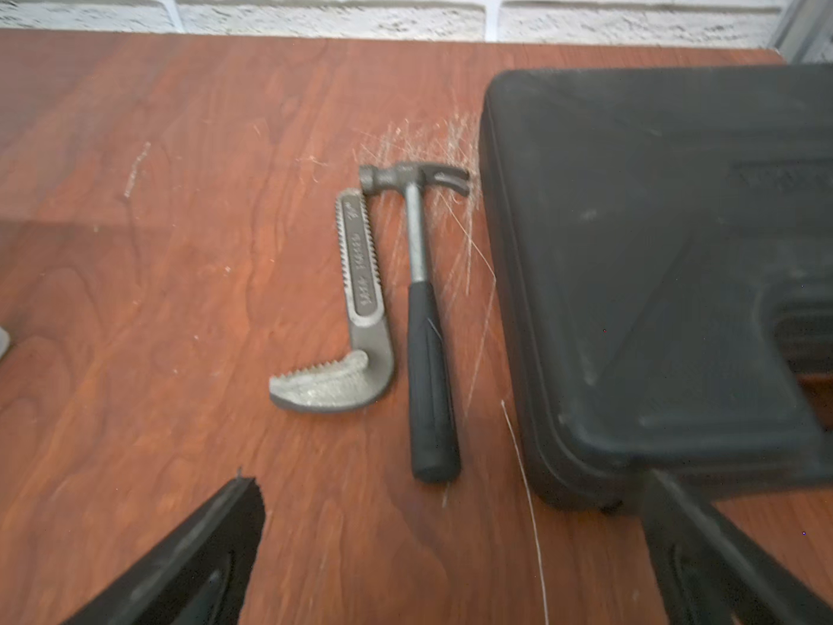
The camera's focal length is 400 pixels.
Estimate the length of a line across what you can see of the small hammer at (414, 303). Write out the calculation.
Real size ≈ 15.4 cm
Opposite edges: (414, 162), (414, 475)
Size in pixels = 475 − 162 = 313 px
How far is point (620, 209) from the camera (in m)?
0.148
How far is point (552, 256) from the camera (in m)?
0.136
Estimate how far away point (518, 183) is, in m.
0.156
